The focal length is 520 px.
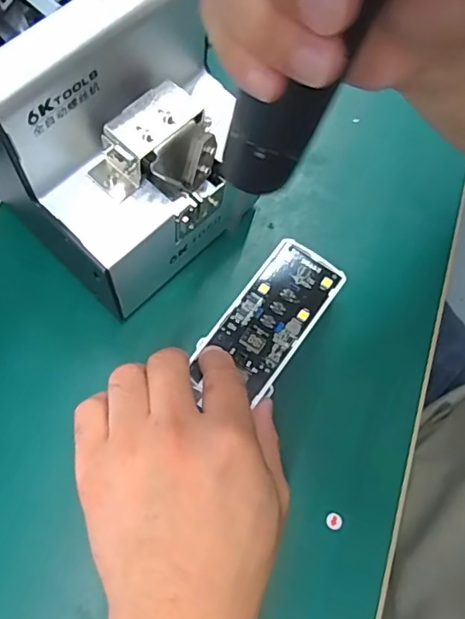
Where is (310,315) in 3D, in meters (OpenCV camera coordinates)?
(0.044, 0.003, 0.304)

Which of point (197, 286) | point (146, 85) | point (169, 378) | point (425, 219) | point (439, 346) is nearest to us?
point (169, 378)

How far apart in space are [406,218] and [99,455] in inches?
10.27

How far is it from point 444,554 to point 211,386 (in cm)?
19.9

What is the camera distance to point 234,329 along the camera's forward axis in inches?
11.72

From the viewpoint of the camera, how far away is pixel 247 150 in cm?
19.5

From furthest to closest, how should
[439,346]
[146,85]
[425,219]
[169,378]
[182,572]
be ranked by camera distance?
1. [439,346]
2. [425,219]
3. [146,85]
4. [169,378]
5. [182,572]

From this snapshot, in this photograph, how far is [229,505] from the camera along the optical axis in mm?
206

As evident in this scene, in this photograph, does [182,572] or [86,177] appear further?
[86,177]

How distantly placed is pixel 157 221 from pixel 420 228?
196 mm

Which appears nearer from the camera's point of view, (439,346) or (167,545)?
(167,545)

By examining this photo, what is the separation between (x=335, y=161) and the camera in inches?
14.36

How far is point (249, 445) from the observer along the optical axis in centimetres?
21.3

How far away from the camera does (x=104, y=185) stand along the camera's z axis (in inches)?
10.14

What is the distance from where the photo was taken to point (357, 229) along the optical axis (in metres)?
0.359

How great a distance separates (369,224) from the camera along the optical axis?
36.2cm

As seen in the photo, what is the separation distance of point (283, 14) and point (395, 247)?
244mm

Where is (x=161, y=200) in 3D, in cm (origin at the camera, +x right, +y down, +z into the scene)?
(-3.7, -5.7, 26.0)

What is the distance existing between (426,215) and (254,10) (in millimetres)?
253

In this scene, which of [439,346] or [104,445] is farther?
[439,346]

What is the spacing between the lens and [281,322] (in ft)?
0.992

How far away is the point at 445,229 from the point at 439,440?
0.589 feet

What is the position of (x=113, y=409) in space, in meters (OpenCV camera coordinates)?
(-0.053, 0.044, 0.226)
